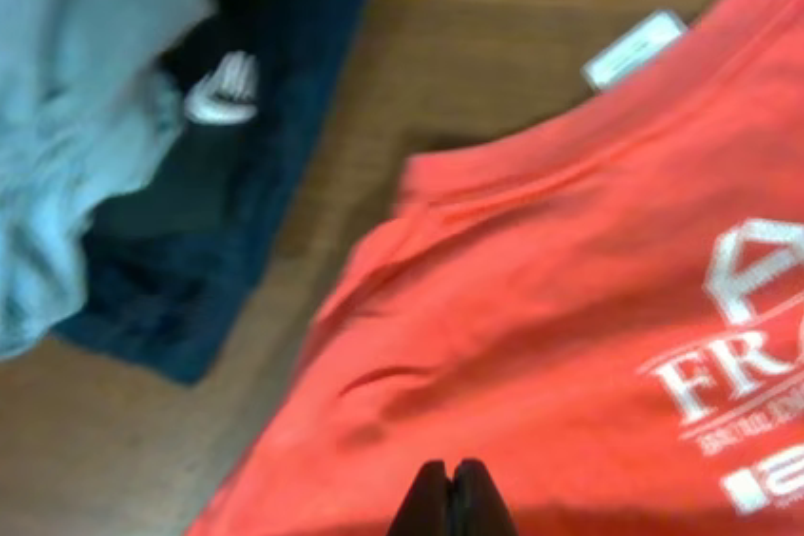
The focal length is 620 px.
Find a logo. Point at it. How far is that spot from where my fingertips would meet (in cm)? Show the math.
Where the fingertips would meet: at (452, 491), depth: about 9.5 cm
Logo: at (219, 103), depth: about 20.8 cm
Forward = object depth - fingertip depth = 20.8 - 9.5 = 11.3 cm
Right of the fingertips: about -8.0 cm
Down from the fingertips: about -9.1 cm
Distance = sqrt(forward^2 + right^2 + down^2) = sqrt(11.3^2 + (-8.0)^2 + (-9.1)^2) = 16.6 cm
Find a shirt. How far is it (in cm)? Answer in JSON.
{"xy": [696, 301], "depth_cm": 21.7}
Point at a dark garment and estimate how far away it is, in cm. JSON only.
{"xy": [168, 282], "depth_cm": 24.0}
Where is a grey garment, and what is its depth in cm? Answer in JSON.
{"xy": [16, 120], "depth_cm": 18.8}
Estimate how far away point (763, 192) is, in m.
0.21
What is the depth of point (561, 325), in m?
0.23
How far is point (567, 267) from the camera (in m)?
0.23
